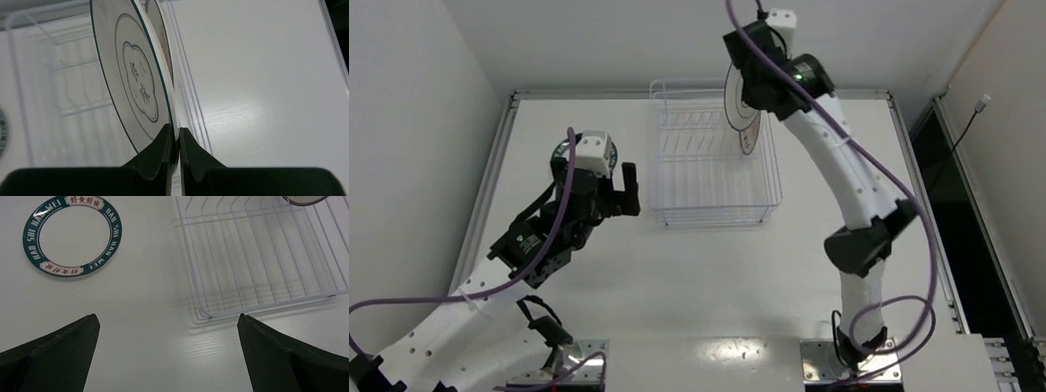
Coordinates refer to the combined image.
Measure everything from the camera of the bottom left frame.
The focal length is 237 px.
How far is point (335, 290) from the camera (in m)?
0.439
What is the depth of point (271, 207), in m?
0.489
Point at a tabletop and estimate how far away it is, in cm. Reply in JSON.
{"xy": [140, 345], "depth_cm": 39.0}
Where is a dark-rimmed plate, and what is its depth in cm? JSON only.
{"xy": [71, 233], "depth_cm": 44.5}
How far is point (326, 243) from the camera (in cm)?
46.9
